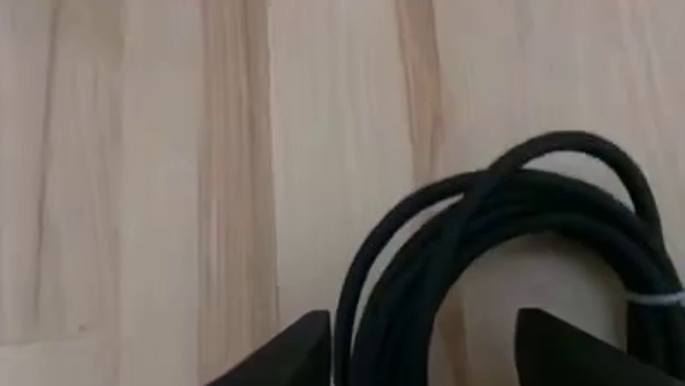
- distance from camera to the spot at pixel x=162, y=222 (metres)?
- 0.157 metres
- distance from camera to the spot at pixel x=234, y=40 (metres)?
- 0.166 metres
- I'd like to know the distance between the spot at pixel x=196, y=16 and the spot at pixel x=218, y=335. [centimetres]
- 9.4 centimetres
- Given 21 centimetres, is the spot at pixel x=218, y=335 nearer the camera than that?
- Yes
